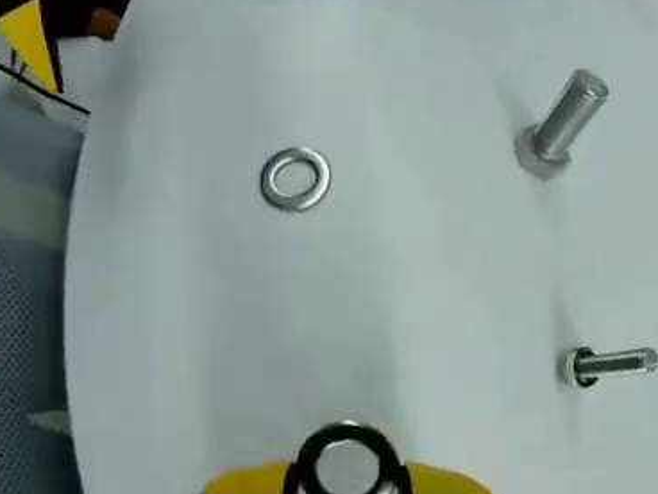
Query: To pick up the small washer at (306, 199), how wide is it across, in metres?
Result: About 0.035 m, judging by the image.
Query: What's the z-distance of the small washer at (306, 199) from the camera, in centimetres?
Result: 18.2 cm.
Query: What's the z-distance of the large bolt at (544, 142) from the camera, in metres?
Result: 0.162 m, roughly.
